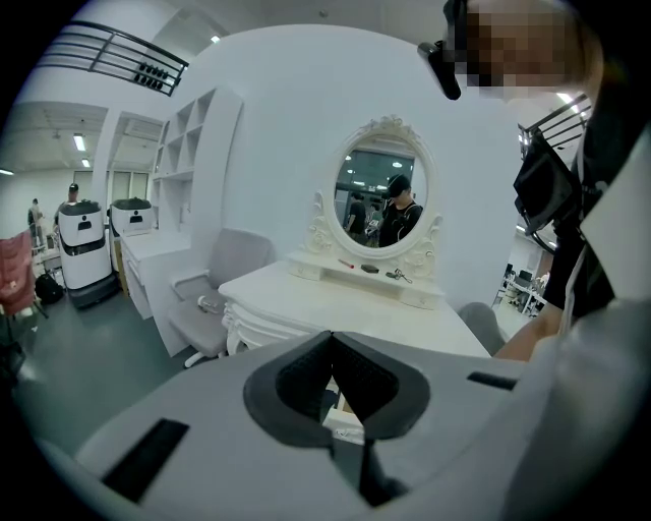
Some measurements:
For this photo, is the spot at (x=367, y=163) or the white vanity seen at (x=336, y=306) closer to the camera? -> The white vanity seen at (x=336, y=306)
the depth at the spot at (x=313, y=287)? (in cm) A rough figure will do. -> 66 cm
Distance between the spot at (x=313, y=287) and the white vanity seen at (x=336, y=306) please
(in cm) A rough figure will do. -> 15 cm
